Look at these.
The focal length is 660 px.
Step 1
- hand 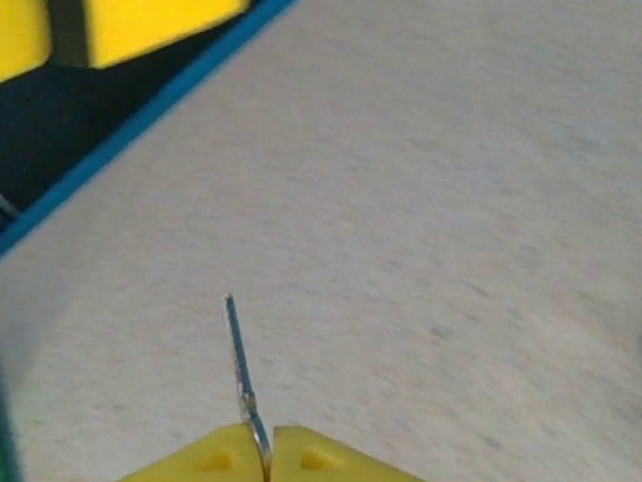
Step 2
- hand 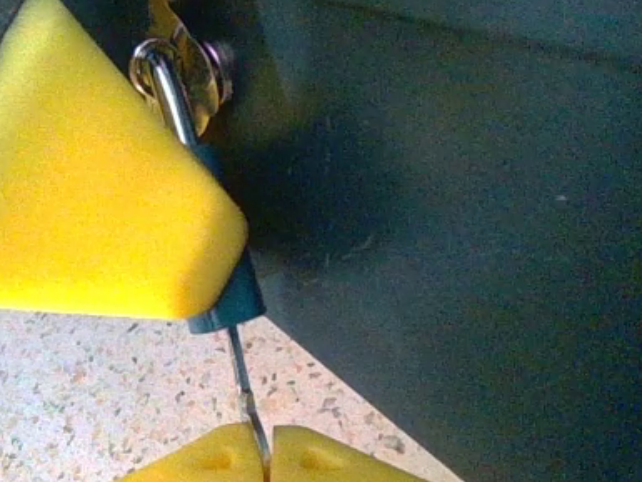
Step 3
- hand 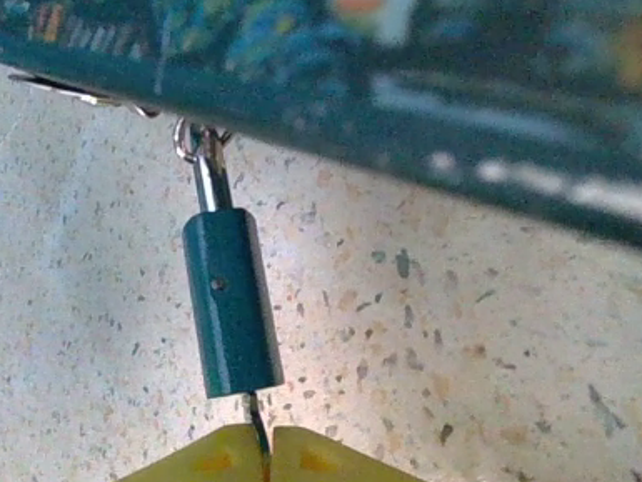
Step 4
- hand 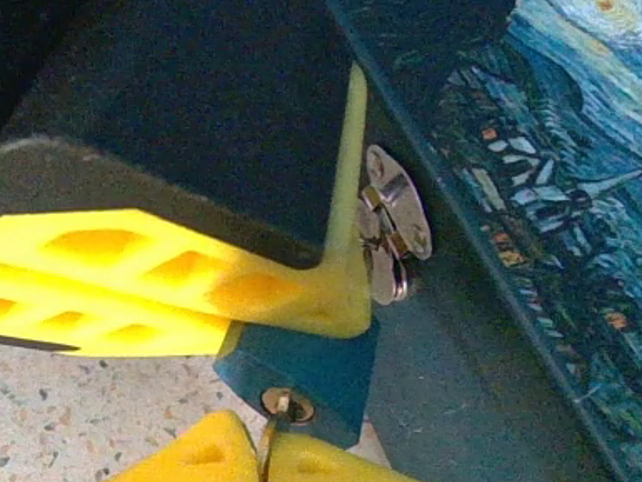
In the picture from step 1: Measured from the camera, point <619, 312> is 13.6 in away.
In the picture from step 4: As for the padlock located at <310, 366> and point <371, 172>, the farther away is point <371, 172>.
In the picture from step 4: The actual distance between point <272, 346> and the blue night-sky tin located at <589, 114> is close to 2.9 in.
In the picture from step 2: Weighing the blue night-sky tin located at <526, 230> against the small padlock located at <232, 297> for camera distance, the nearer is the blue night-sky tin.
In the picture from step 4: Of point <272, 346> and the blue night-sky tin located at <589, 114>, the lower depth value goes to point <272, 346>.
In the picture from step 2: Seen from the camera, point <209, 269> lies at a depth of 3.0 in.
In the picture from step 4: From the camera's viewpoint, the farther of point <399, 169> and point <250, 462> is point <399, 169>.
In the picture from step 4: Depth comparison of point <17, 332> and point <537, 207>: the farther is point <537, 207>.
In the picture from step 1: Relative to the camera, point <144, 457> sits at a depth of 16.7 in.
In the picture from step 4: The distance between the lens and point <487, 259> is 4.0 in.
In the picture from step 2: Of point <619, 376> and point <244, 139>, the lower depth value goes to point <619, 376>.
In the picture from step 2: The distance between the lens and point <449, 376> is 3.0 in.
